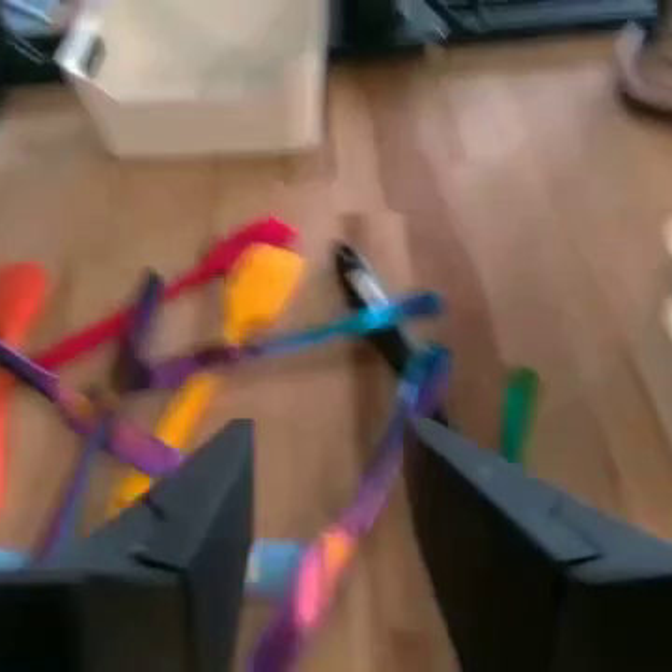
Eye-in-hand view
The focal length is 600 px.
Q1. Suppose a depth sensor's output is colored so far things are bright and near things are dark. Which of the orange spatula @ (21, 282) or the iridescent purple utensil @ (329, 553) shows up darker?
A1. the iridescent purple utensil

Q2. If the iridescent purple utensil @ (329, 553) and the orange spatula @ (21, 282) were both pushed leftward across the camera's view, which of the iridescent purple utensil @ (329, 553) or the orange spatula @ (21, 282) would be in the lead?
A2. the orange spatula

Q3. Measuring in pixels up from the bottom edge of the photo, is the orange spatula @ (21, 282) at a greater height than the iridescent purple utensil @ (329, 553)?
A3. yes

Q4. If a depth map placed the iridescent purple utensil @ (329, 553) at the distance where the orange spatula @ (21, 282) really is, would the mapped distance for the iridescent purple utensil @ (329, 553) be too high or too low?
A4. too high

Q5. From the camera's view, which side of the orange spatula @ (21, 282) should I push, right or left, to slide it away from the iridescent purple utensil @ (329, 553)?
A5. right

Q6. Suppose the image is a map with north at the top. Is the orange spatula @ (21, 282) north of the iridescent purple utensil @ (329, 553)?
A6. yes

